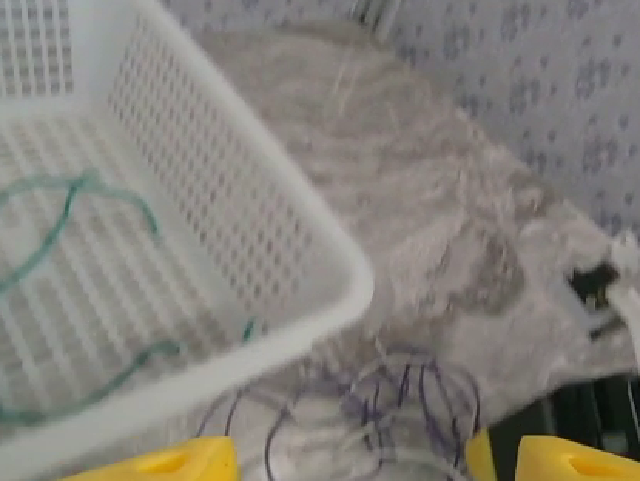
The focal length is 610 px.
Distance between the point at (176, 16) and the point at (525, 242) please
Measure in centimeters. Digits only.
42.5

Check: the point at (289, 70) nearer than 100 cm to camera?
Yes.

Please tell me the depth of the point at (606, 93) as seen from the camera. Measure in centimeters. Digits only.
64.0

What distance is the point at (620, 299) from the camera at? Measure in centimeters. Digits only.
29.0

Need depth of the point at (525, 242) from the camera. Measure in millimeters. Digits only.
563

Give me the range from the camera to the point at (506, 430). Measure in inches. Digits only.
11.3

